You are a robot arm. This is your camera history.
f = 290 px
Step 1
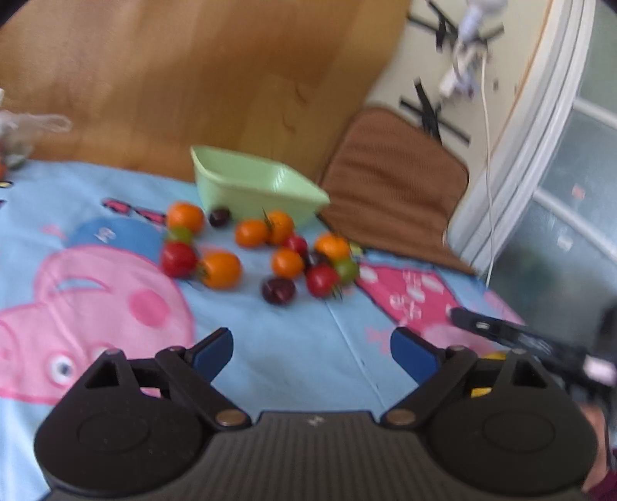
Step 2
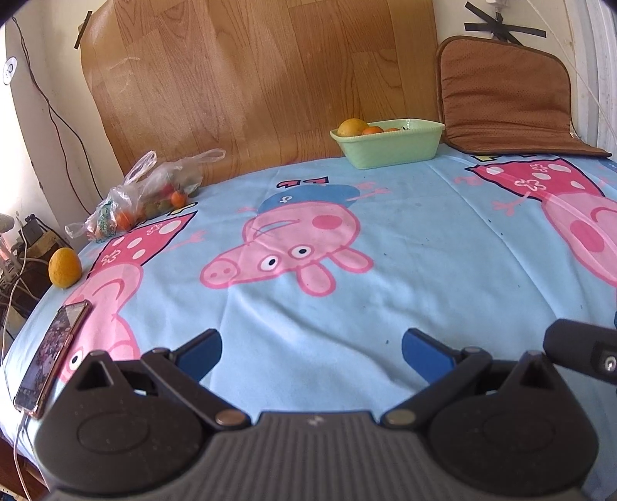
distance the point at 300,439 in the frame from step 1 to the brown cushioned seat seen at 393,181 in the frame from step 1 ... 548mm.
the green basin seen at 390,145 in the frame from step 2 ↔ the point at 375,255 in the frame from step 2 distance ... 224mm.
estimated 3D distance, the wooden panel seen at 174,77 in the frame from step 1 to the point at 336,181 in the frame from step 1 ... 327mm.
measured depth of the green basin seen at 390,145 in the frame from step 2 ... 371mm.
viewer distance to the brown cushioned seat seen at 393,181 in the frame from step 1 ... 536mm.
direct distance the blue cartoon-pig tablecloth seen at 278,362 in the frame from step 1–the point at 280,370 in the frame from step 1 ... 6mm.
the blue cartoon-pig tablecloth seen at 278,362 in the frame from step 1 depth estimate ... 177mm.
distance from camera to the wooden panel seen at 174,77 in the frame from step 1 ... 311mm.
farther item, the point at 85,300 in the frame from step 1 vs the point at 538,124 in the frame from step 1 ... The point at 538,124 in the frame from step 1.
